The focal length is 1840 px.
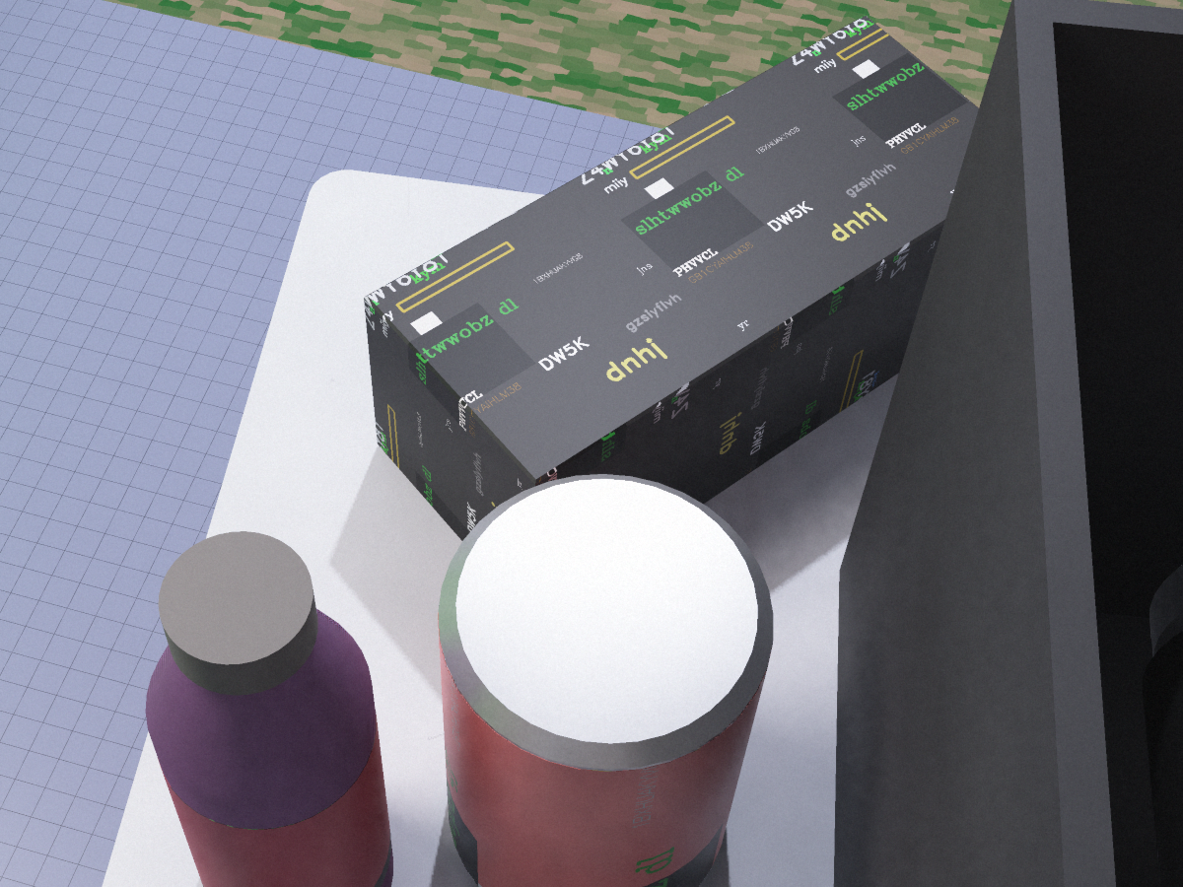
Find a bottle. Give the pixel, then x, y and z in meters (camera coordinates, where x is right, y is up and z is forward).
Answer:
(266, 723), at (-0.066, -0.057, 0.372)

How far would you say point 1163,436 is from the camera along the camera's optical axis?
0.457 m

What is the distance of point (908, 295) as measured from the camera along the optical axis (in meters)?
0.540

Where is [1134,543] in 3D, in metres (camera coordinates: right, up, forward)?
(0.147, -0.027, 0.498)

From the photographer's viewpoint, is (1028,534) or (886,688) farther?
(886,688)

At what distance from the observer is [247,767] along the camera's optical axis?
0.377 m

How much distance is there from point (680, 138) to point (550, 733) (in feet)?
0.704

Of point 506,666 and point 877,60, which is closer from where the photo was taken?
point 506,666

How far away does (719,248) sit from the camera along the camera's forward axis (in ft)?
1.677

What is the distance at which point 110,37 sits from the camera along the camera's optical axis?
25.56 inches

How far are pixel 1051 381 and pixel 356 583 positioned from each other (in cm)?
27.2

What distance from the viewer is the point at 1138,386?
0.442m

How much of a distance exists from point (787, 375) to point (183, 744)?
8.48 inches

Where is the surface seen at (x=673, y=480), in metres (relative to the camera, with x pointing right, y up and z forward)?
(0.023, -0.010, 0.521)

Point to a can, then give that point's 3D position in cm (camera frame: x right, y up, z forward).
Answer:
[598,684], at (0.2, -5.1, 39.1)

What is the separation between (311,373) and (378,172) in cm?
8.6

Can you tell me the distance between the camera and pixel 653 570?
1.336 ft

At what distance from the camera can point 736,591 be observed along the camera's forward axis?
0.405 meters

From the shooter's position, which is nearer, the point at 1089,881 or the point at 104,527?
the point at 1089,881
